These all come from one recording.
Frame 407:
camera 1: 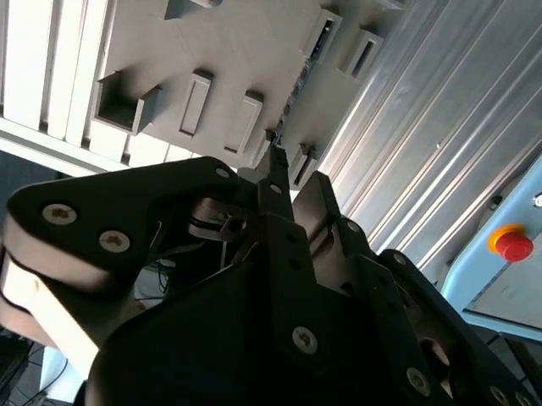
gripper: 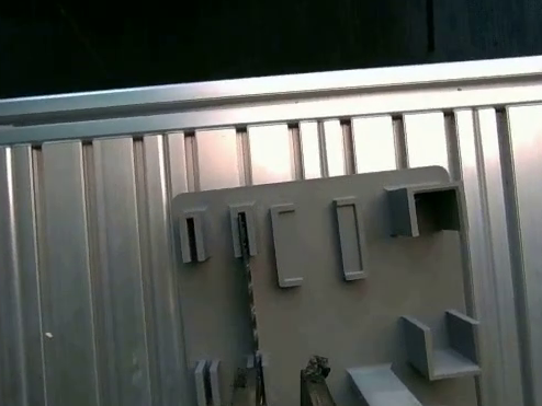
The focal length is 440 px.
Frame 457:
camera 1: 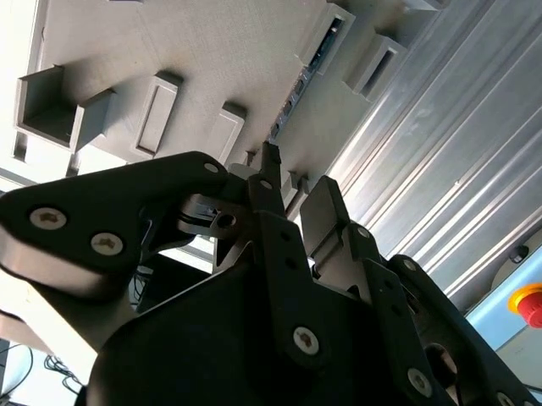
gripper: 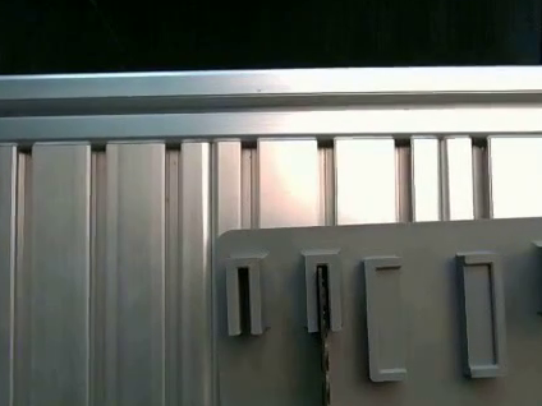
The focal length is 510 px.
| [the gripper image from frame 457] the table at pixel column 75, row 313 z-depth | 0.259 meters. |
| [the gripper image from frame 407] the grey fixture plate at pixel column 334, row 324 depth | 0.324 meters. |
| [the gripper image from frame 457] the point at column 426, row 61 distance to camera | 1.064 meters. |
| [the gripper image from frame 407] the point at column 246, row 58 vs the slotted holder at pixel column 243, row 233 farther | The point at column 246, row 58. |
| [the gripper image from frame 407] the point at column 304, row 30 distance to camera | 1.124 meters. |
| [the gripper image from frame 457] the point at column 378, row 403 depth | 0.241 meters. |
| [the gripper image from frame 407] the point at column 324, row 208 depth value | 0.324 meters. |
